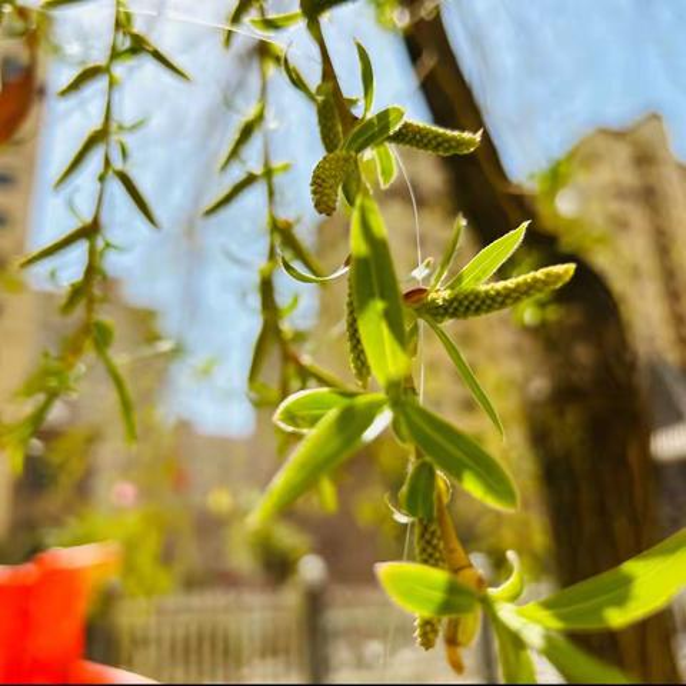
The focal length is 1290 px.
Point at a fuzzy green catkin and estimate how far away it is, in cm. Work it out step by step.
Location: (495, 293)
Edge pixels: (419, 310), (573, 272)
Apparent size = sqrt((573 - 419)^2 + (310 - 272)^2) = 159 px
True size ≈ 2.4 cm
Distance = focal length * true size / apparent size = 1290 * 2.4 / 159 = 19.5 cm
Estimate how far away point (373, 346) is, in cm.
17.4
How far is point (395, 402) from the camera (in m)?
0.17
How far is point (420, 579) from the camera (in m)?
0.17
